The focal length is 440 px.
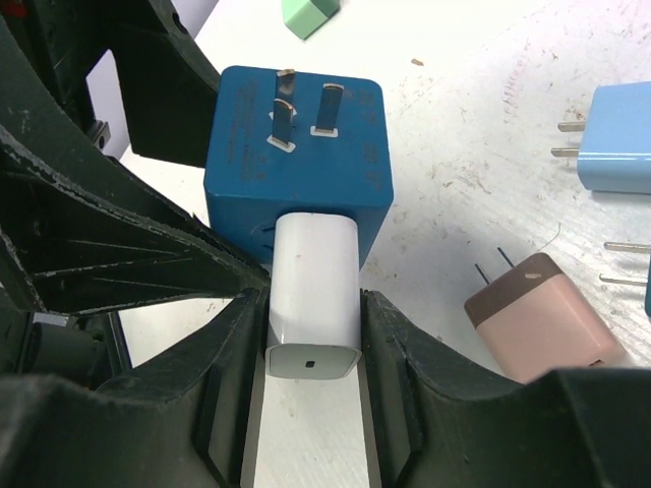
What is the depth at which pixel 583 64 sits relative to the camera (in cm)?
21.9

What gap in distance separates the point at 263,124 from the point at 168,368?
93 mm

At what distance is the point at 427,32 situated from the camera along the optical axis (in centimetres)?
29.9

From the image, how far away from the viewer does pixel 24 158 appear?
0.334 feet

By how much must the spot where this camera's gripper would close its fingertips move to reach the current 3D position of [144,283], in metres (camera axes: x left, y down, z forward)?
(0.060, -0.004, 0.009)

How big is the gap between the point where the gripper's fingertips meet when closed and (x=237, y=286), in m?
0.030

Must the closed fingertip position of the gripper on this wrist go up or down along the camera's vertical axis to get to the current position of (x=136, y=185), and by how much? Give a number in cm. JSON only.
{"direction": "up", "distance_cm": 3.5}

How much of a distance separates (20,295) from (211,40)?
48.4 centimetres

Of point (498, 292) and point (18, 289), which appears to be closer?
point (18, 289)

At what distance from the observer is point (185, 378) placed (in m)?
0.074

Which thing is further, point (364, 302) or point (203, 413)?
point (364, 302)

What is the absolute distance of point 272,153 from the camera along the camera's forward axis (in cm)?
14.2

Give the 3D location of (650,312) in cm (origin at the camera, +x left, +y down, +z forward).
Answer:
(-11.0, 2.3, 14.9)

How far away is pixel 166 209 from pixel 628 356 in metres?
0.176

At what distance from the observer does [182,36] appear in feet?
0.568

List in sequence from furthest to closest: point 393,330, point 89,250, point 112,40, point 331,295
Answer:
1. point 112,40
2. point 89,250
3. point 331,295
4. point 393,330

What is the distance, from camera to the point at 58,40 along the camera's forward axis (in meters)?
0.139

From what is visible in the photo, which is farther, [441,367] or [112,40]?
[112,40]

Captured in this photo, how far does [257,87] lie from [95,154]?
61 mm

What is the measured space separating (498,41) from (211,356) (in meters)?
0.254

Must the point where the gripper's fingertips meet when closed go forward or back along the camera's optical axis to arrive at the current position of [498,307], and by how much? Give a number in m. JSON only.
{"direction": "forward", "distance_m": 0.029}

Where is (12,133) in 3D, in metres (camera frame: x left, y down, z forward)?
(0.071, -0.025, 0.098)

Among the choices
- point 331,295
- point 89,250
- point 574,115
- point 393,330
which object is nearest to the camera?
point 393,330

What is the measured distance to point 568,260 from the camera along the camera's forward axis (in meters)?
0.193

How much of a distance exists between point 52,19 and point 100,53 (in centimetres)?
3.5

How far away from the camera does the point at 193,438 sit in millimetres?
62

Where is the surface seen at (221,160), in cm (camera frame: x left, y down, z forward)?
(3.3, -2.6, 13.8)
